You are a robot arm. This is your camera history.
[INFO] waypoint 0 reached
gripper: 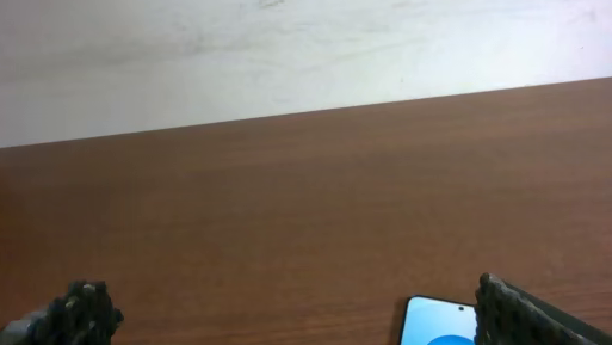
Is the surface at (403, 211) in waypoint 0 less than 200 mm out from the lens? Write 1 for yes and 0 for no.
0

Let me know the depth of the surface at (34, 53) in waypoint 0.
565 mm.

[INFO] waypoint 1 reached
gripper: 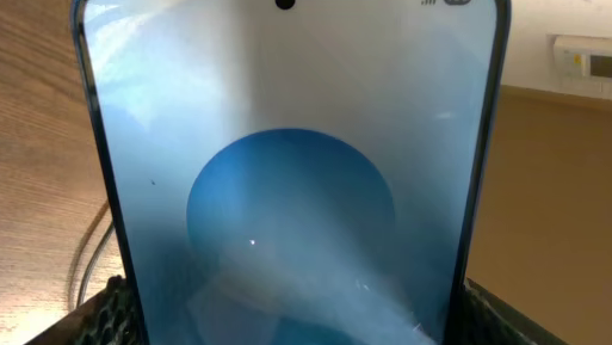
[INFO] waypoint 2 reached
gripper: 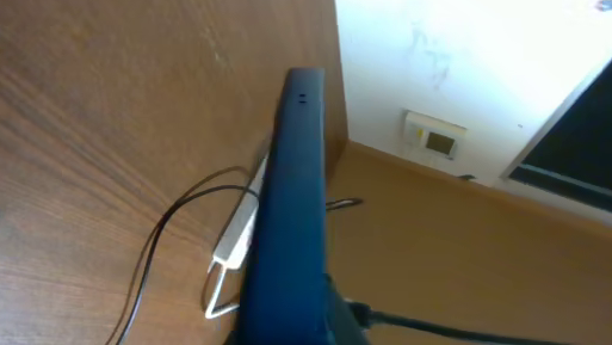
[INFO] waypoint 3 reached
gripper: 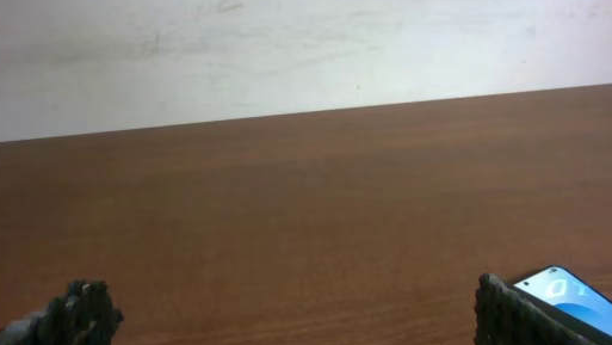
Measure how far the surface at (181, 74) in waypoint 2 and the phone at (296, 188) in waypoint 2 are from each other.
283 mm.

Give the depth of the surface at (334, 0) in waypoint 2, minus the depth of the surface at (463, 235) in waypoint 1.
511 mm.

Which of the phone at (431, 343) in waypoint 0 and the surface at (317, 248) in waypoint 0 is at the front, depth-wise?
The phone at (431, 343) in waypoint 0.

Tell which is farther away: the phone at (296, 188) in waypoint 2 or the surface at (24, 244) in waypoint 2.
The surface at (24, 244) in waypoint 2.

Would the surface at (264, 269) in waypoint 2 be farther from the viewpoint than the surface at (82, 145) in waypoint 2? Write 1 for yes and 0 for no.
0

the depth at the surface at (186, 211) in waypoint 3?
421 mm.

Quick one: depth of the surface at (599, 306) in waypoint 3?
278 mm.

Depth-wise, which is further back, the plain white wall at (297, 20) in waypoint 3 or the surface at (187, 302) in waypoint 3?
The plain white wall at (297, 20) in waypoint 3.

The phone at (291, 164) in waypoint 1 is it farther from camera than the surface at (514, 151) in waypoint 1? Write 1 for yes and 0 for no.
0

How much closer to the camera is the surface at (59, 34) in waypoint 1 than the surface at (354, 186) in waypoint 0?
176 mm.

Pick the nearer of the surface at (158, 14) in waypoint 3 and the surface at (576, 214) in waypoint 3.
The surface at (576, 214) in waypoint 3.

